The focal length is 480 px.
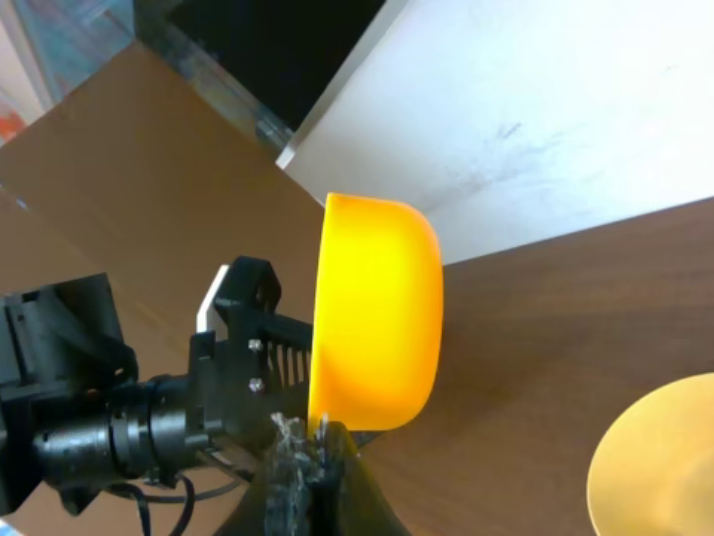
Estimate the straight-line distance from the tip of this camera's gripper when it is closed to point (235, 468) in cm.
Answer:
19.2

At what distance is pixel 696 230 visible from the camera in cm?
49.9

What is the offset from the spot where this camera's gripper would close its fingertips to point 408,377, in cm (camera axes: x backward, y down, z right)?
(-1.9, -0.9, 1.9)

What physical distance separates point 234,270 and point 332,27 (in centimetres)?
56.4

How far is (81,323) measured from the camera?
0.262 m

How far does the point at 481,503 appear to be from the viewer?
45.1cm

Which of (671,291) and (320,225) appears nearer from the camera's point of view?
(671,291)

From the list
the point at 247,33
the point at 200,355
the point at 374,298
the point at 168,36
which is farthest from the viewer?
the point at 168,36

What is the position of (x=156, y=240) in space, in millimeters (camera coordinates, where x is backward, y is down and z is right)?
(-915, -54, -391)

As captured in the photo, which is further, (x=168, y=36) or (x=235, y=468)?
(x=168, y=36)

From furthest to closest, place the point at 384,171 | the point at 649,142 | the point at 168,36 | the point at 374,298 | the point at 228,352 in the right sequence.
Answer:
1. the point at 168,36
2. the point at 384,171
3. the point at 649,142
4. the point at 228,352
5. the point at 374,298

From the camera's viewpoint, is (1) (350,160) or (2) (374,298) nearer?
(2) (374,298)

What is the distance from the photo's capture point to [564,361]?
505 millimetres

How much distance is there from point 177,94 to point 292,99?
0.249 m

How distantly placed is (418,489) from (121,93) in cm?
90.6

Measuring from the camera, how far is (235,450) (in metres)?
0.232

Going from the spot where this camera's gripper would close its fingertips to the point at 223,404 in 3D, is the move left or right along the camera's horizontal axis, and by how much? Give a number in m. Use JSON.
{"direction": "left", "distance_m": 0.054}

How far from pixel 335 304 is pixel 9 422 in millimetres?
253

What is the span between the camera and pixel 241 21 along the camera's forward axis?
863 mm

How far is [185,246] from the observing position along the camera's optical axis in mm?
933

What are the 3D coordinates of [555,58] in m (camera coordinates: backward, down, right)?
(-0.499, -0.210, 0.199)

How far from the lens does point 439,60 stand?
23.02 inches

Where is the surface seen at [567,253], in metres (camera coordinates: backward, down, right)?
(-0.647, -0.018, 0.272)

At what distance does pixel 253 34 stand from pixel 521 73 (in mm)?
545

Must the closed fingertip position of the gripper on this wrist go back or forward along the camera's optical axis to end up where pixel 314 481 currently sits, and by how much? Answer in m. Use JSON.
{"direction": "back", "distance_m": 0.025}

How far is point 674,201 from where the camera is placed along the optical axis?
1.789ft

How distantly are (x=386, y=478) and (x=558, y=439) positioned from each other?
230 mm
